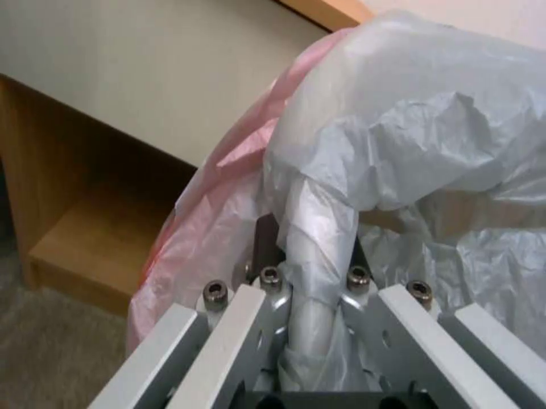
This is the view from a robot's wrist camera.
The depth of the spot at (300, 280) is 95 mm.
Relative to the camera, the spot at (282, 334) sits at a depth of 98 mm.
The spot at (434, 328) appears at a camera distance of 72 mm.
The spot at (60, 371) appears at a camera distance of 384 mm.
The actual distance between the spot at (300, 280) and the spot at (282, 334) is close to 17 mm.
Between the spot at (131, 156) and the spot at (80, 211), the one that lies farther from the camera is the spot at (131, 156).
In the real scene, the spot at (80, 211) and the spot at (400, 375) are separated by 532 mm, point to point.
